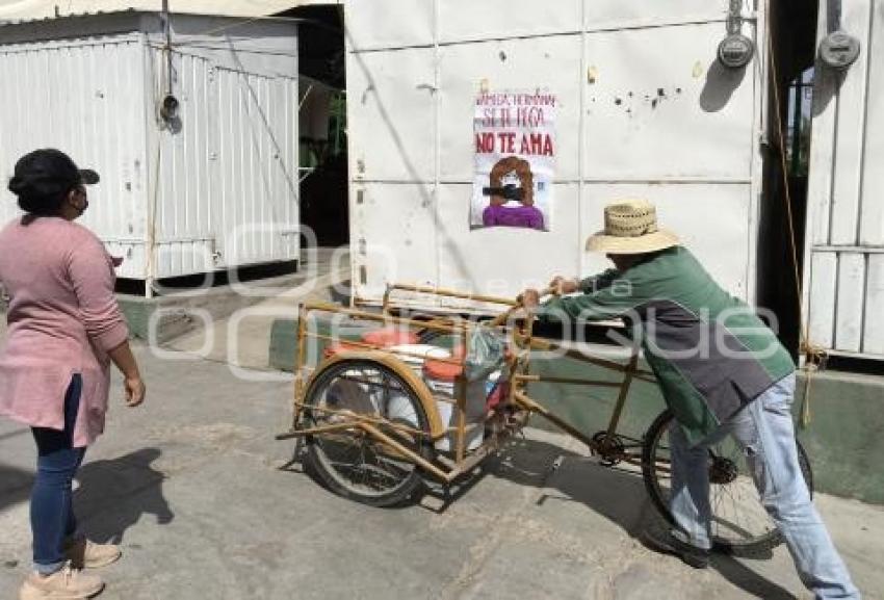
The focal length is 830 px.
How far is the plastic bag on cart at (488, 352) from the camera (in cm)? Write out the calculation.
Endpoints: (481, 324), (481, 379)
Physical span ≈ 27.2 cm
Span in pixels = 379 - 324 = 55 px
Depth = focal length * physical span / span in pixels = 830 * 27.2 / 55 = 410.5 cm
